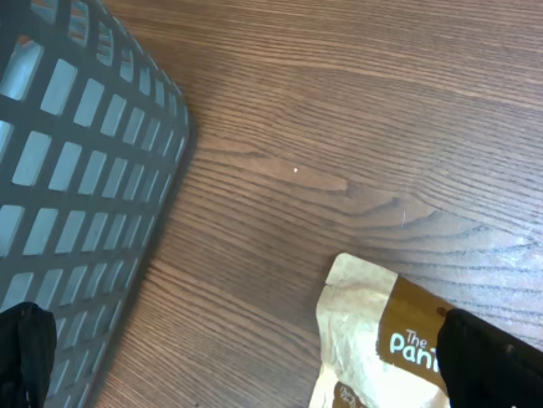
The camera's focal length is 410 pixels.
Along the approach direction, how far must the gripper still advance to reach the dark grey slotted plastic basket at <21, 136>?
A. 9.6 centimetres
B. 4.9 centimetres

A.

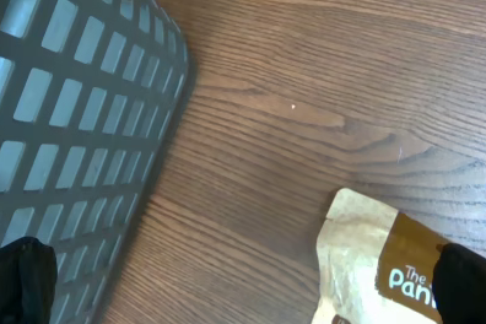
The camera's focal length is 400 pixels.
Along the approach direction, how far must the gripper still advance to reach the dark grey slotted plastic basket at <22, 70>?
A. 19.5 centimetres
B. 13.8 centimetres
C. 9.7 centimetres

C.

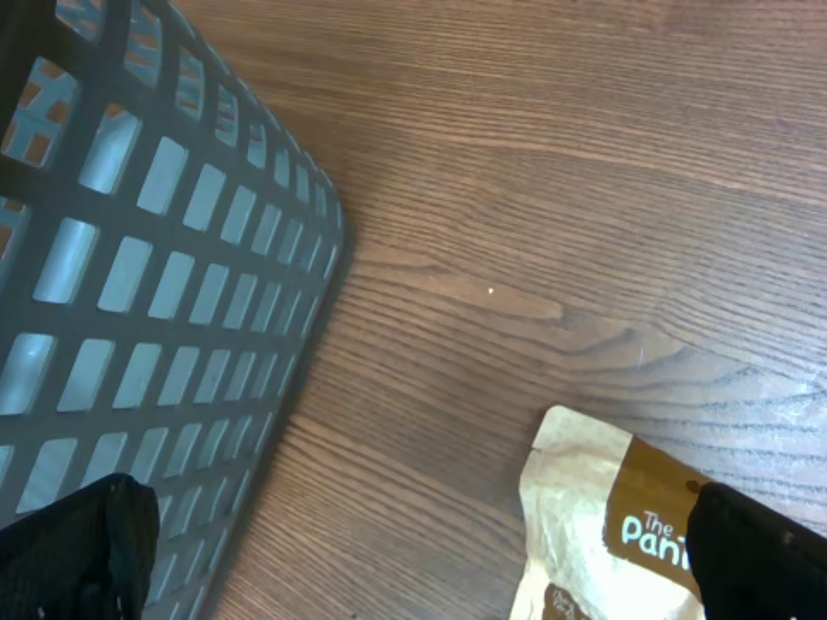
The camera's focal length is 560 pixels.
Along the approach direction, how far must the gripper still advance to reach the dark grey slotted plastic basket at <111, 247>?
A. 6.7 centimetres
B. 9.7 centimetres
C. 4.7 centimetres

B.

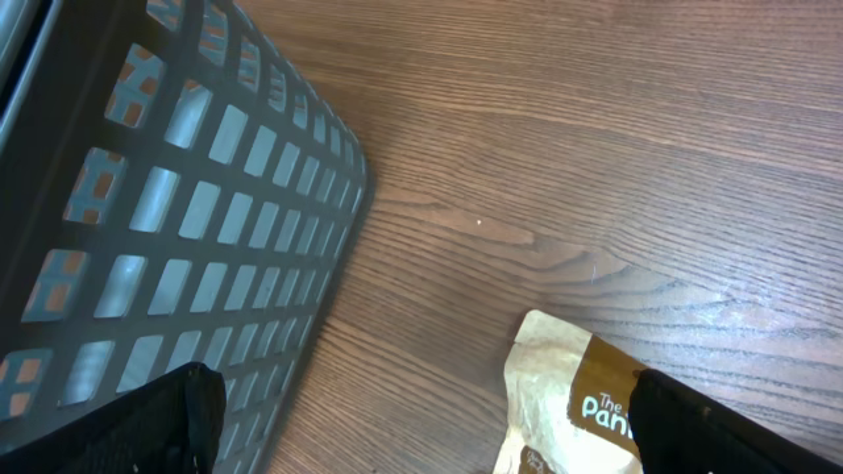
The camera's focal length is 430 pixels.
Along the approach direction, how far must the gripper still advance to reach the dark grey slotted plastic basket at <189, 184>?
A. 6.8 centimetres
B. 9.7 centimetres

B.

